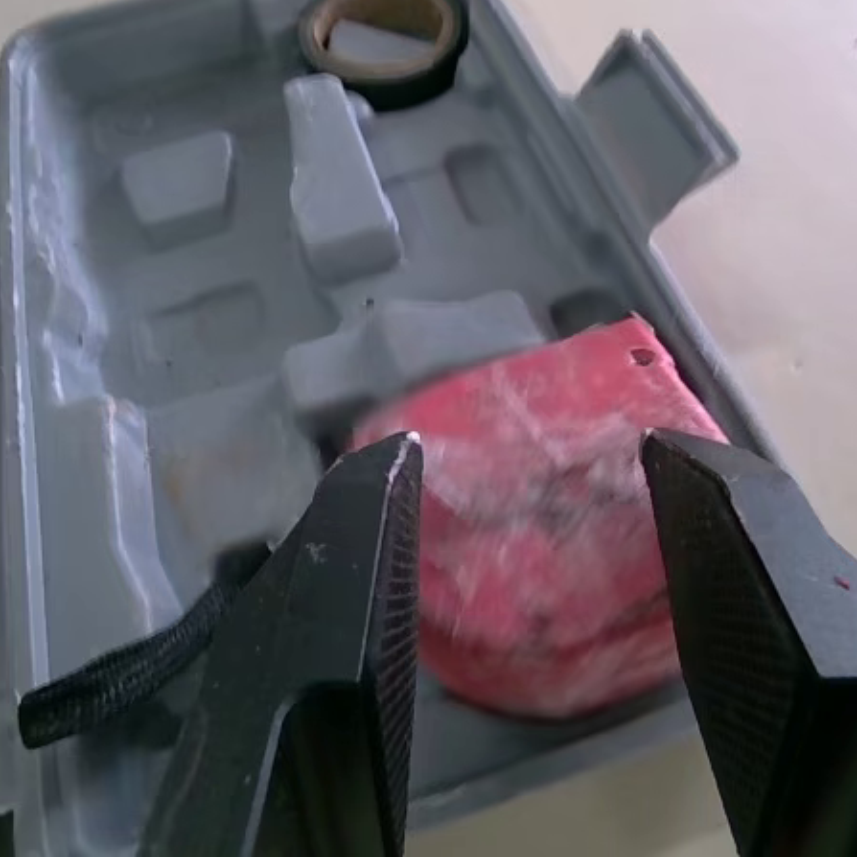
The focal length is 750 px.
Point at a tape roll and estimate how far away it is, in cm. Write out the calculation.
Position in the image: (409, 8)
Edge pixels: (303, 55), (467, 34)
Span in pixels = √((467 - 303)² + (55 - 34)²) = 165 px
True span ≈ 4.1 cm
Distance from the camera = focal length · true span / span in pixels = 750 · 4.1 / 165 = 18.6 cm
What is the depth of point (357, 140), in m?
0.162
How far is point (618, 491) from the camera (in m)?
0.108
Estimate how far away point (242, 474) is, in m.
0.134
